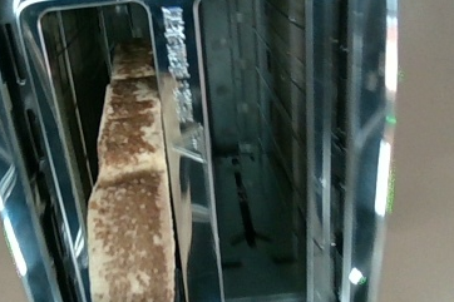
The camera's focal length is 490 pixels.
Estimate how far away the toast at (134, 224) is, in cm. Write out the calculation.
Actual span ≈ 2.4 cm
Edges: (86, 226), (172, 224)
Apparent span = √((172 - 86)² + (226 - 224)²) = 86 px
Distance from the camera = focal length × actual span / apparent span = 490 × 2.4 / 86 = 13.7 cm
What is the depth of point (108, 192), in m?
0.14
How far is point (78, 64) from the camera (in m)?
0.19
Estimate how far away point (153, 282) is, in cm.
13.0
